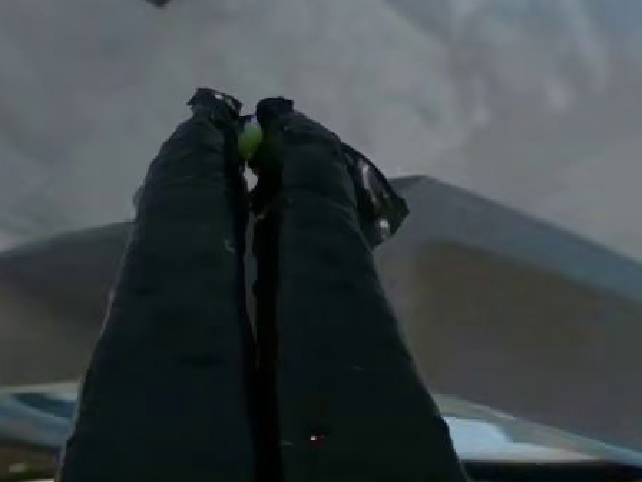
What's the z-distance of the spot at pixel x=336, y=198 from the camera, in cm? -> 12.3 cm
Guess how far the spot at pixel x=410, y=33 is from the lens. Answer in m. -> 0.509 m
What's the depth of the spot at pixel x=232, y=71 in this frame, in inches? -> 20.5 in
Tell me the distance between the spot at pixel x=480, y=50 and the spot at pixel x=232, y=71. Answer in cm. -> 13.3 cm
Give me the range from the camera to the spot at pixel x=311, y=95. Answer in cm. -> 54.2 cm
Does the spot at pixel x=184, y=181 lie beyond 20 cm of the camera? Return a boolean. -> false
